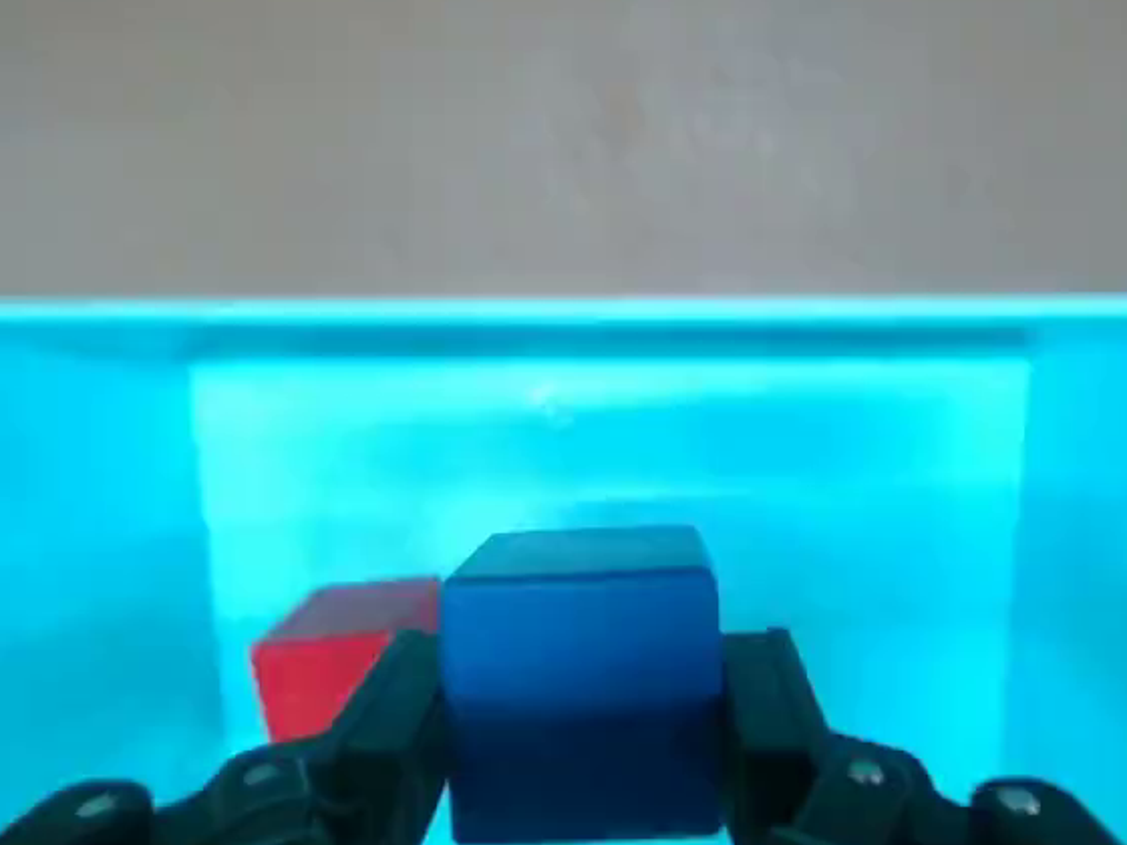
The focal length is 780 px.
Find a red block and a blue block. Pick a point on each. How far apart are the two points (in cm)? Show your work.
Red block: pixel (312, 660), depth ~ 23.9 cm
Blue block: pixel (582, 646), depth ~ 12.0 cm
Offset across the image ~ 10.1 cm
Depth offset = 23.9 - 12.0 = 11.9 cm
Straight-line distance = sqrt(offset across the image**2 + depth offset**2) = sqrt(10.1**2 + 11.9**2) = 15.6 cm
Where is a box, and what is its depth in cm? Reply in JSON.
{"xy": [993, 505], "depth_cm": 28.0}
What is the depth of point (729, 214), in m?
0.266
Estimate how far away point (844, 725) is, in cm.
29.4
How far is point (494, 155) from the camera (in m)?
0.263
